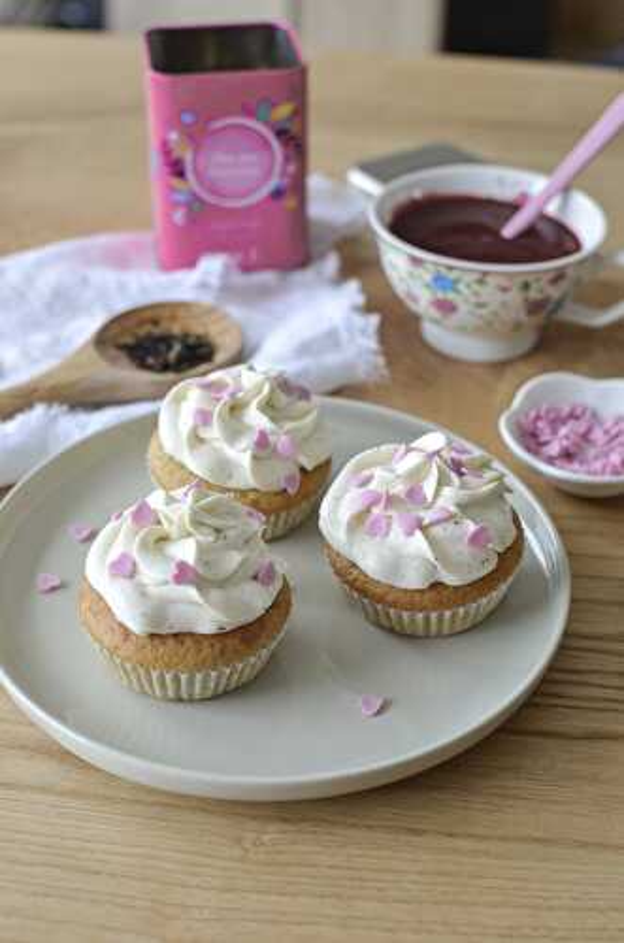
> Please tell me the depth of the cupcake located at (x=183, y=595) as seen from the camera.
a: 13.2in
b: 24.6in
c: 7.0in
b
> Please tell me the depth of point (x=604, y=764) as seen from the camera.
a: 12.4in
b: 6.2in
c: 24.7in
c
> Please tell me the depth of the cupcake paper liner located at (x=189, y=679) as seen from the camera.
a: 24.7in
b: 37.4in
a
> Please tell me the depth of the red sauce in cup as seen from the camera.
a: 13.4in
b: 20.8in
c: 32.3in
c
> Please tell me the depth of the white frosting swirl located at (x=419, y=513) as seen from the camera.
a: 96.5in
b: 26.0in
c: 50.1in
d: 185.9in
b
> Please tell me the depth of the pink tea tin as seen from the camera.
a: 32.6in
b: 47.9in
a
> Find which of point (x=82, y=291) and point (x=462, y=747) lies farther from the camera.
a: point (x=462, y=747)
b: point (x=82, y=291)
b
> Estimate how far from the lens point (x=396, y=679) is.
a: 17.0in
b: 25.5in
b
